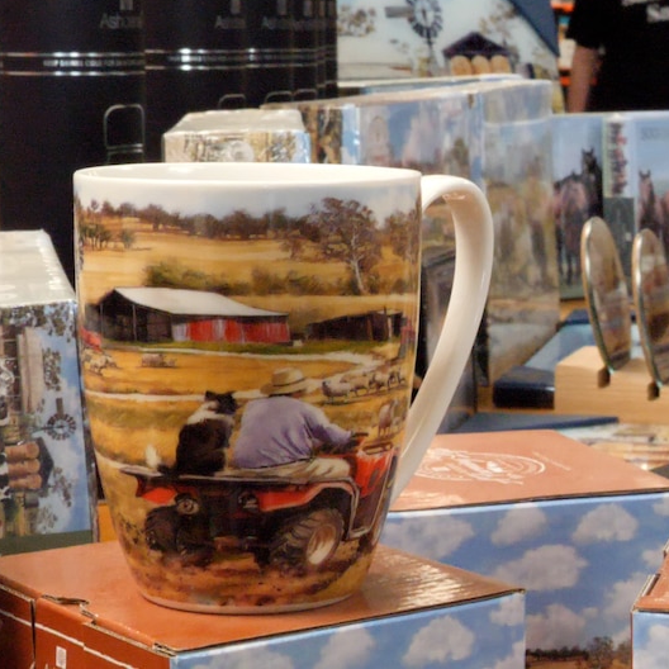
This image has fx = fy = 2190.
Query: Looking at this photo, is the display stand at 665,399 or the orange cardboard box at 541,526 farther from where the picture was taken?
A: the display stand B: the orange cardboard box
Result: A
